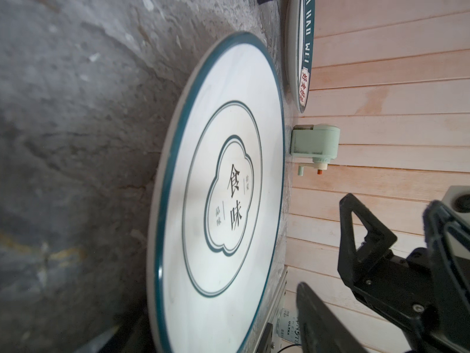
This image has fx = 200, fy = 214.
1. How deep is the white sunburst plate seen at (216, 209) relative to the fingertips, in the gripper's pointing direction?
Approximately 47 mm
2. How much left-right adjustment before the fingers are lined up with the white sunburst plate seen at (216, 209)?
Left by 8 mm
